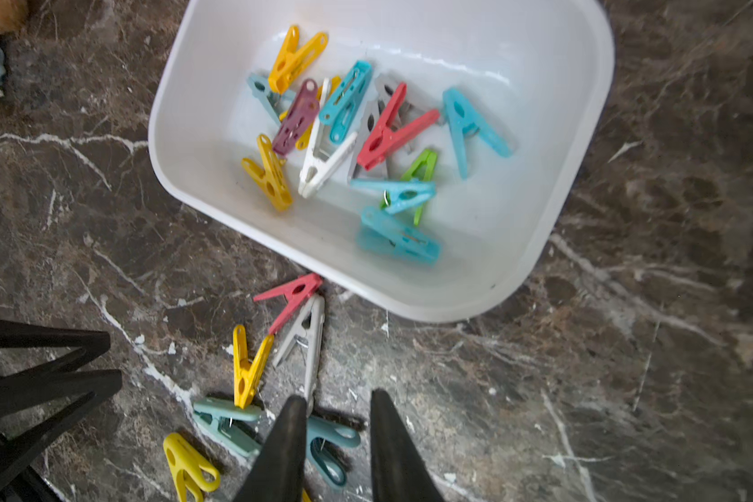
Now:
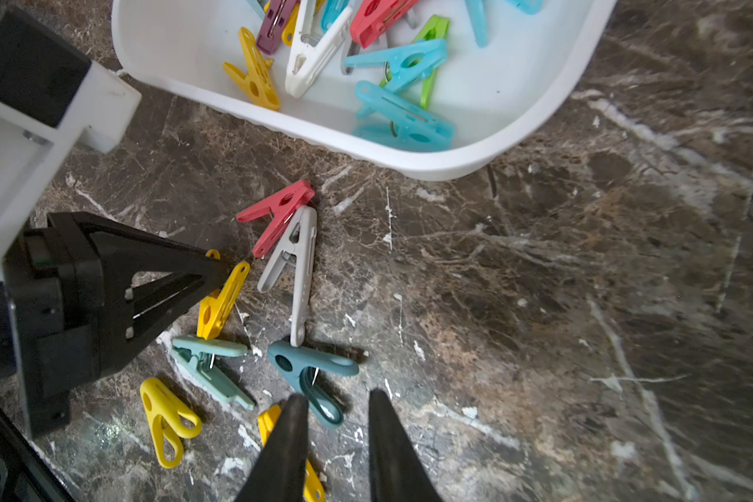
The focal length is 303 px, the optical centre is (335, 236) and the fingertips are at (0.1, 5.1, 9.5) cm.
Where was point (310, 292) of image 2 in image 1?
[318, 368]
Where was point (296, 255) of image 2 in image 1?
[307, 340]
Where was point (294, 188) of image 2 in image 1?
[305, 279]
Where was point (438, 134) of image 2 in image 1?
[428, 253]
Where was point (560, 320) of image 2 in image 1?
[521, 408]
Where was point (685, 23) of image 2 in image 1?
[617, 182]
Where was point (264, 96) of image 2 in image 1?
[279, 196]
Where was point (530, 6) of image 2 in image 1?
[503, 150]
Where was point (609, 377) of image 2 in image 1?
[556, 455]
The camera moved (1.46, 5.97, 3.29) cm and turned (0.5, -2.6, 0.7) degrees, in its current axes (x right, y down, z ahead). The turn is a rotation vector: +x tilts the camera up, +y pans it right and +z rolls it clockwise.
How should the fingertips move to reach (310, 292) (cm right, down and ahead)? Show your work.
Match in image 1: (318, 368)
Lens distortion: small, but non-square pixels can throw off triangulation
Depth ≈ 19.2 cm
Right of the camera ≈ -1.6 cm
Down from the camera ≈ 3.3 cm
From the fingertips = (right, down, depth) - fingertips = (-1.6, 3.3, 19.2) - (0.1, 5.1, 9.5) = (-1.7, -1.8, 9.7) cm
Between the fingers? no
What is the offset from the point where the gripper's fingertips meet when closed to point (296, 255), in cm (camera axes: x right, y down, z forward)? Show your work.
Match in image 1: (307, 340)
Lens distortion: small, but non-square pixels can throw off triangulation
Depth ≈ 18.2 cm
Right of the camera = (x - centre x) × depth / focal length = (296 - 335) × 18.2 / 303 = -2.3 cm
Down from the camera = (y - centre y) × depth / focal length = (255 - 236) × 18.2 / 303 = 1.1 cm
From the fingertips = (right, down, depth) - fingertips = (-2.3, 1.1, 18.2) - (0.1, 5.1, 9.5) = (-2.4, -4.0, 8.7) cm
Between the fingers? no
